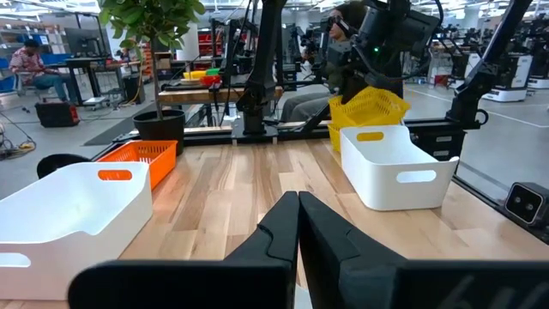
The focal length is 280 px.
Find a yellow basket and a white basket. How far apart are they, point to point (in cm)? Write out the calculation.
Yellow basket: pixel (376, 107), depth ≈ 62.7 cm
White basket: pixel (73, 219), depth ≈ 43.4 cm
Gap in the image plane ≈ 58.5 cm
Depth gap = 62.7 - 43.4 = 19.3 cm
Total distance = sqrt(gap in the image plane^2 + depth gap^2) = sqrt(58.5^2 + 19.3^2) = 61.6 cm
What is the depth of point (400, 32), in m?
0.53
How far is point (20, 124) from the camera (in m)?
4.30
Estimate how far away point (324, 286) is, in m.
0.07
